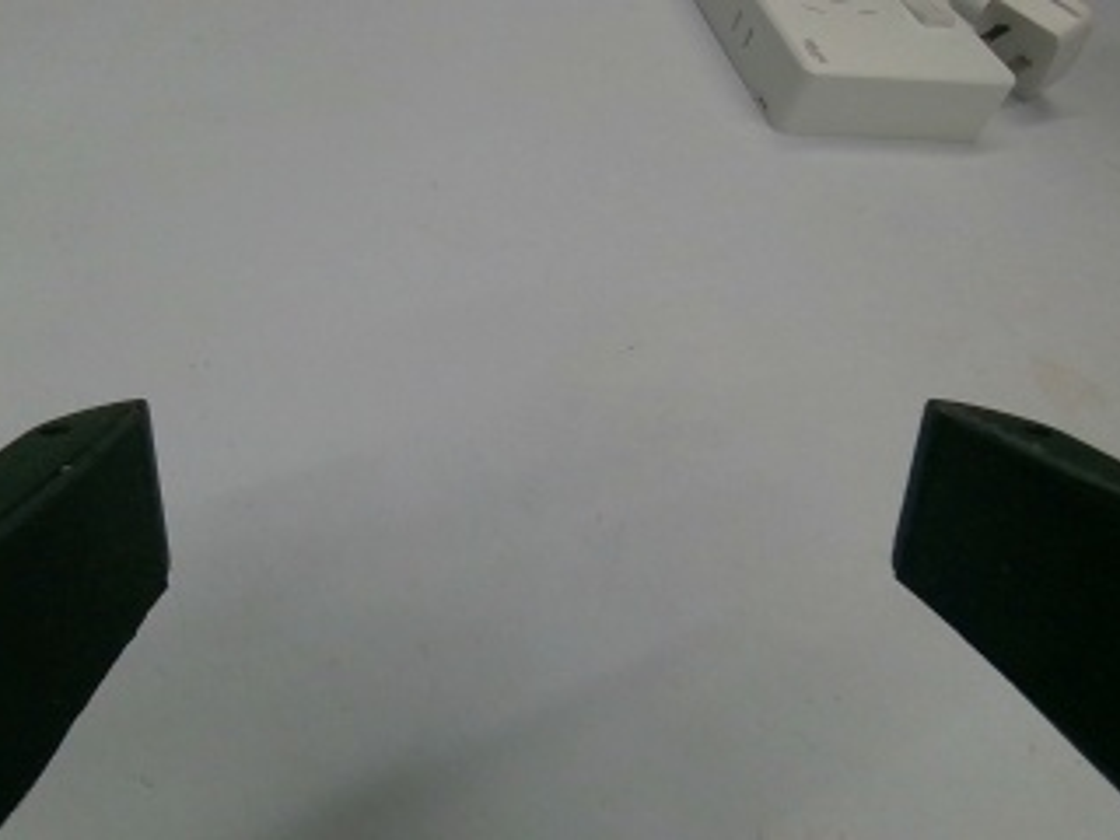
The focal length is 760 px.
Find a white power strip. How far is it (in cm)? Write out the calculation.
Position in the image: (862, 68)
Edges: (740, 70), (1009, 70)
Span in the image = 1009 - 740 = 269 px
Actual span ~ 9.6 cm
Distance from the camera = focal length * actual span / span in the image = 760 * 9.6 / 269 = 27.1 cm
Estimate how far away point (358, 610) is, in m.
0.15
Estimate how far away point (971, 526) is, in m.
0.09
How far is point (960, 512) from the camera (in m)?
0.09
